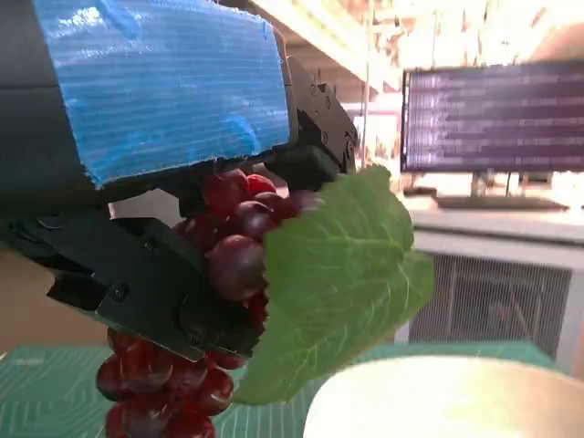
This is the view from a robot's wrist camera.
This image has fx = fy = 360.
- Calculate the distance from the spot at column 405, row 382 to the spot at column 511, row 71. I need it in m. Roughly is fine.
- 1.3 m
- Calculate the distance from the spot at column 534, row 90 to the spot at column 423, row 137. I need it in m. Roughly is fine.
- 0.4 m
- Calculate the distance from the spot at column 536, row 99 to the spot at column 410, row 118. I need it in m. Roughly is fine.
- 0.4 m
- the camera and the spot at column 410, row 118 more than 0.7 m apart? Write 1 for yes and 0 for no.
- 1
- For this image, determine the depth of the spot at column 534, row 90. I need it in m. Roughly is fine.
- 1.2 m
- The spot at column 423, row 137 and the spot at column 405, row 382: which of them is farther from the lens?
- the spot at column 423, row 137
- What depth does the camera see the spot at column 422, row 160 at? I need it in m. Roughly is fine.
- 1.4 m
